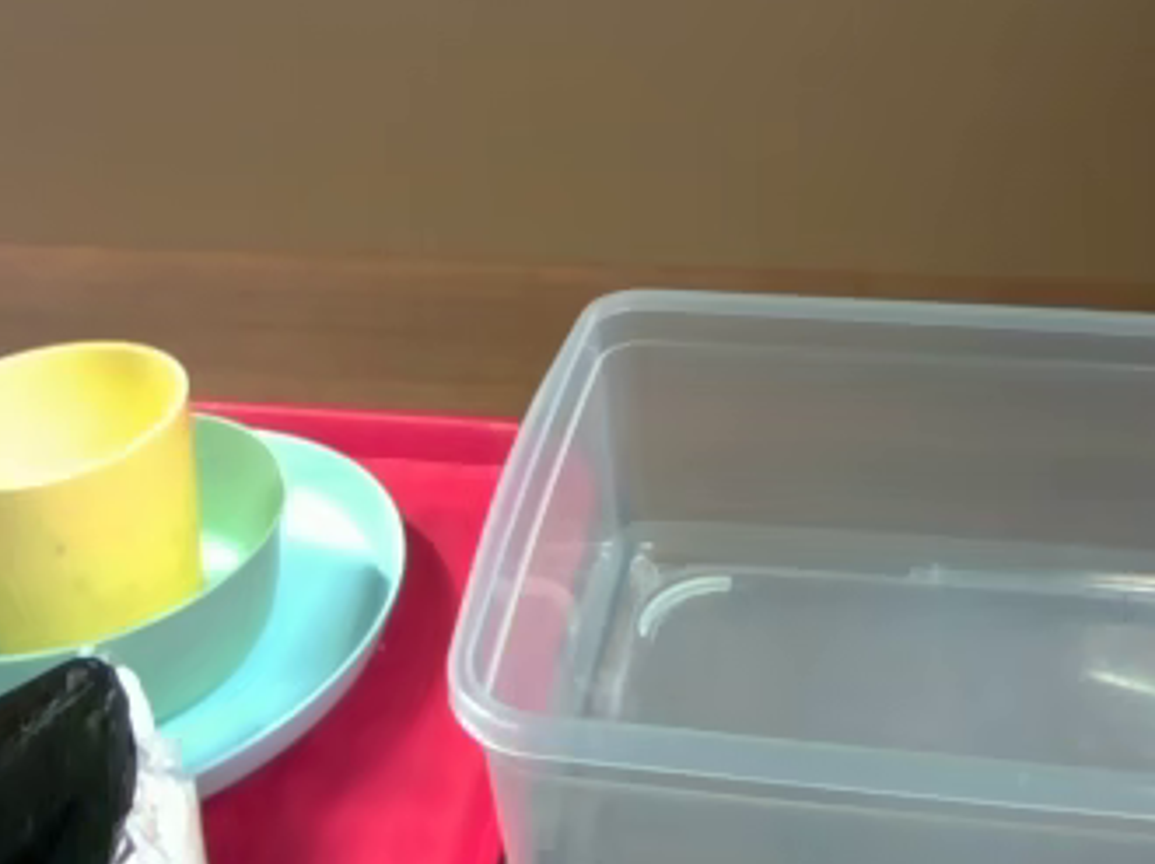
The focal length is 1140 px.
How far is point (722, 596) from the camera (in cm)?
38.0
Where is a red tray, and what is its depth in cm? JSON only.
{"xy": [355, 830], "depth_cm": 29.3}
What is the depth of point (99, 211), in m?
0.647
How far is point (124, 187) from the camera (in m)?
0.640
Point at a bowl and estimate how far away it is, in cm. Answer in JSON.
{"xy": [183, 648], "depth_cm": 30.7}
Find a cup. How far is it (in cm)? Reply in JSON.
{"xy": [43, 445], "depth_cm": 31.7}
